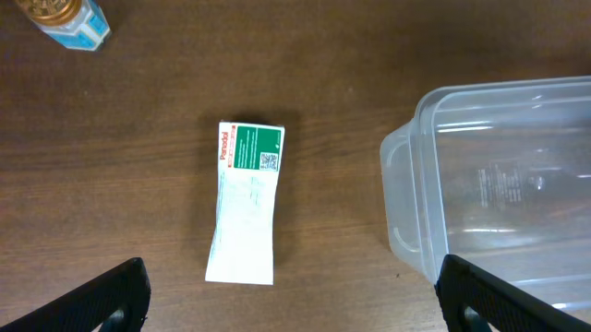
What is the distance that the fingertips are from the bottle at (70, 19)? A rough figure will do. Don't use digits. Answer: two hundred forty-eight millimetres
lateral delta fingertips to the container at (487, 157)
A rough figure will do. Don't use digits. Answer: one hundred seventy-six millimetres to the right
Checking: how far is the green label at (257, 139) from my camera right now? A rough figure will do. Don't use digits. Answer: two hundred thirty-two millimetres
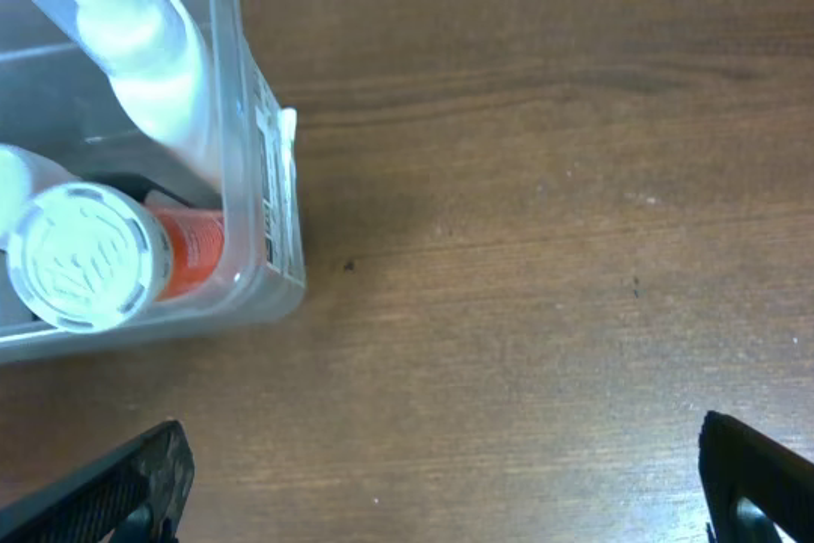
What is the distance that the fingertips are from the container at (62, 119)? A rough figure will do. Don't use digits. Answer: two hundred seventy-two millimetres
lateral delta fingertips to the white bottle at (139, 36)
A rough figure will do. Don't use digits. Answer: eighty-six millimetres to the left
Checking: how far is the white bottle at (139, 36) from my camera right now? A rough figure will do. Don't use digits. Answer: one hundred forty-five millimetres
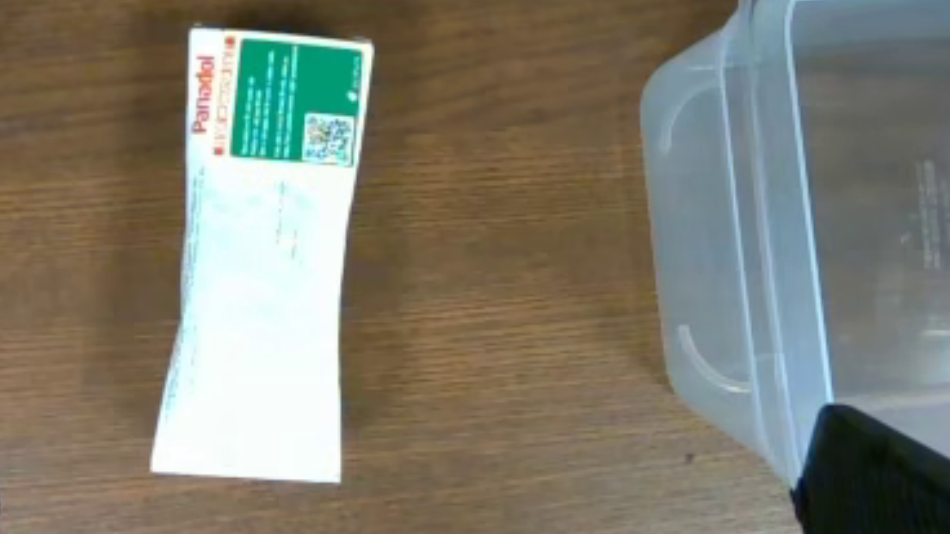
What is the distance that the fingertips are from the green label at (295, 78)? A rough figure will do. Don't use digits. Answer: one hundred fifty millimetres
lateral delta fingertips to the container at (938, 130)
A rough figure will do. Don't use digits. Answer: one hundred seventy-six millimetres to the right
Checking: how far is the container at (938, 130) from my camera right now? A rough figure will do. Don't use digits. Answer: two hundred seventy-five millimetres
